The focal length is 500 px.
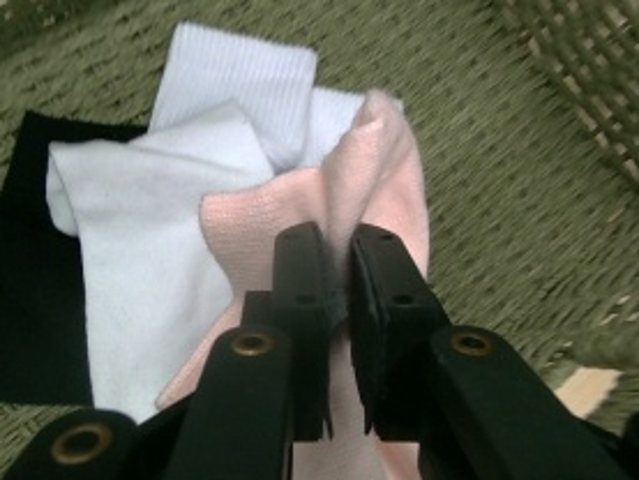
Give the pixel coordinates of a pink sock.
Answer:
[374,176]

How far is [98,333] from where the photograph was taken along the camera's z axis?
173 mm

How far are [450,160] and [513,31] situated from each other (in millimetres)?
95

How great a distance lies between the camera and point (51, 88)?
217 mm

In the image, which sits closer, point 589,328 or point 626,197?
point 589,328

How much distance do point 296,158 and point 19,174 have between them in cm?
11.6

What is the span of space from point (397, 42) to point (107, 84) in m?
0.154

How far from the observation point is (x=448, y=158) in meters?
0.268

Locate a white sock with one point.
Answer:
[144,245]

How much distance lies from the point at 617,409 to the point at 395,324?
108 mm

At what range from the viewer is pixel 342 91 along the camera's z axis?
10.18 inches

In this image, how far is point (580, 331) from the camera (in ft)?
0.650

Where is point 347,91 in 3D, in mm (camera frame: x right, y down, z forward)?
(14, -77, 259)

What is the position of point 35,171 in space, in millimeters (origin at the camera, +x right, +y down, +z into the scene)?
(-117, -28, 198)

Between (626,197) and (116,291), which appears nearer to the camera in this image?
(116,291)

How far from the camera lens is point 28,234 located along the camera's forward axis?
178 mm

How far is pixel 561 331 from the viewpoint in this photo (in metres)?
0.210

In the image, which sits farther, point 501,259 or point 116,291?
point 501,259

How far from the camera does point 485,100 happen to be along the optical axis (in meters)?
0.282
